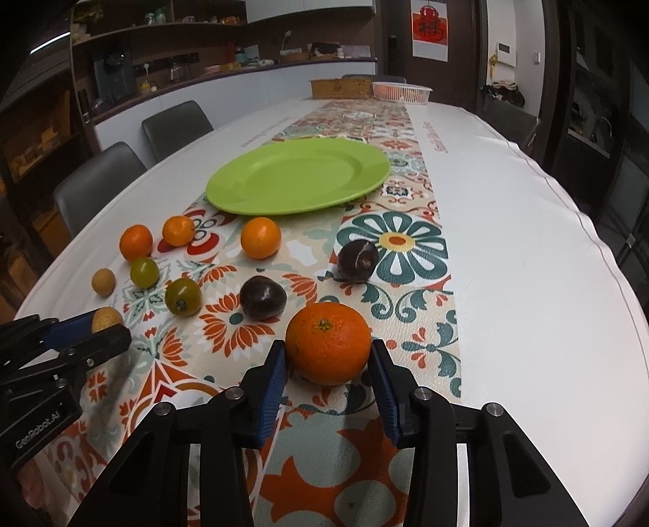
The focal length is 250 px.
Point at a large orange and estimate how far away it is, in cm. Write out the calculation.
Position in the image: (329, 343)
Opposite edges: (285, 341), (370, 347)
Apparent span = sqrt((370 - 285)^2 + (347 - 341)^2) = 85 px
Real span ≈ 3.7 cm
Depth = focal length * real span / apparent span = 250 * 3.7 / 85 = 10.9 cm
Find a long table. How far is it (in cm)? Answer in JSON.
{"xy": [527, 243], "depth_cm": 19.1}
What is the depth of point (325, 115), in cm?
58.2
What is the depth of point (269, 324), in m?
0.15
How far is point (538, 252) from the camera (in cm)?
18.2
